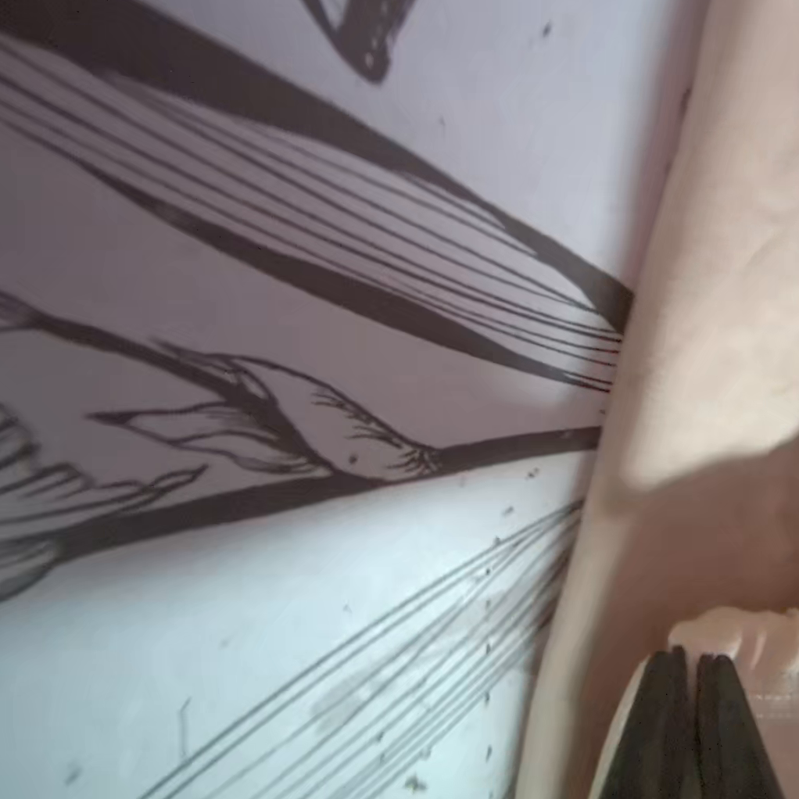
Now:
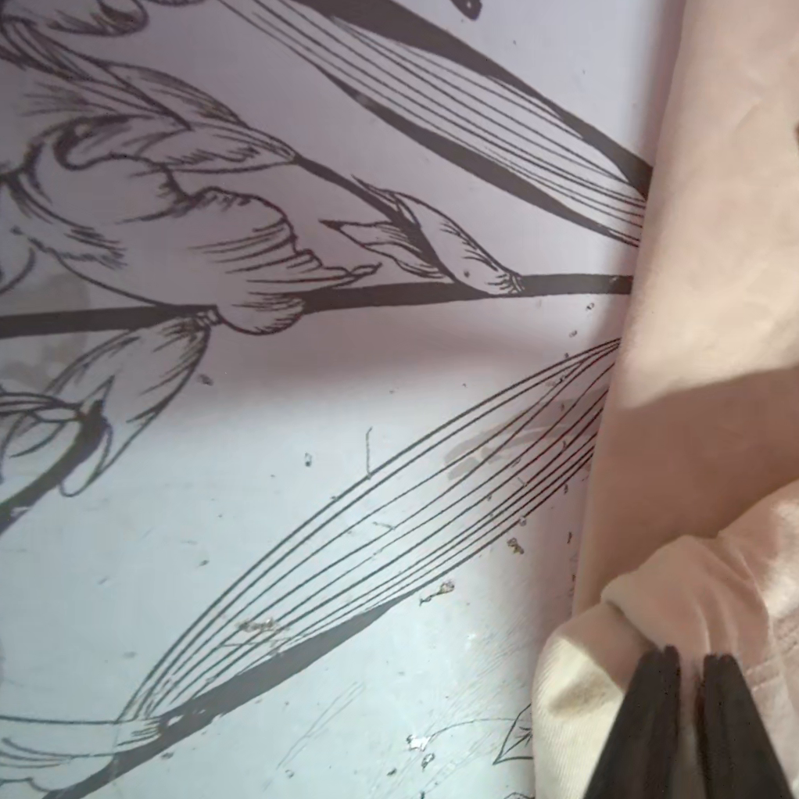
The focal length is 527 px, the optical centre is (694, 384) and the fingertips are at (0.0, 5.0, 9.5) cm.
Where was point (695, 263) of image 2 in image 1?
[684, 432]
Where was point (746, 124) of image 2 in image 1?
[756, 264]
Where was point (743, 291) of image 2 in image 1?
[731, 443]
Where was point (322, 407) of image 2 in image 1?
[100, 691]
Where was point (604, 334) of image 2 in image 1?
[551, 503]
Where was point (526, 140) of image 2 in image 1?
[453, 263]
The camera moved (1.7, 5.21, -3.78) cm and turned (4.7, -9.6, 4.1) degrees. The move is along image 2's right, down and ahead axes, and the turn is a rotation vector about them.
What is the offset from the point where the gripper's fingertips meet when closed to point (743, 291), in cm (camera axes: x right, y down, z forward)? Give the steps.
Match in image 1: (731, 443)
Lens distortion: small
With the camera's turn undone = (731, 443) rotated by (-4.7, 9.6, -4.1) degrees = (829, 483)
Shift in y = 483 - 291 = 192 px
Pixels from centre = 483 - 384 = 99 px
Depth = (focal length × move down - pixels from centre × move ahead) / shift = (527 × 5.21 - 99 × (-3.78)) / 192 = (2745.67 - (-374.22)) / 192 = 3119.89 / 192 = 16.2 cm
Right of the camera ≈ 1.5 cm
Down from the camera ≈ -2.7 cm
Offset = (right, down, depth) - fingertips = (1.5, -2.7, 16.2) - (0.0, 5.0, 9.5) = (1.5, -7.7, 6.7) cm
Between the fingers? no
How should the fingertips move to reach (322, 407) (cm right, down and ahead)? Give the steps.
Match in image 1: (100, 691)
Lens distortion: small
With the camera's turn undone = (100, 691) rotated by (-4.7, 9.6, -4.1) degrees = (268, 735)
Shift in y = 735 - 407 = 328 px
Pixels from centre = 735 - 384 = 351 px
Depth = (focal length × move down - pixels from centre × move ahead) / shift = (527 × 5.21 - 351 × (-3.78)) / 328 = (2745.67 - (-1326.78)) / 328 = 4072.45 / 328 = 12.4 cm
Right of the camera = (x - centre x) × depth / focal length = (322 - 694) × 12.4 / 527 = -8.8 cm
Down from the camera = (y - centre y) × depth / focal length = (407 - 384) × 12.4 / 527 = 0.5 cm
Offset = (right, down, depth) - fingertips = (-8.8, 0.5, 12.4) - (0.0, 5.0, 9.5) = (-8.8, -4.5, 2.9) cm
Between the fingers? no
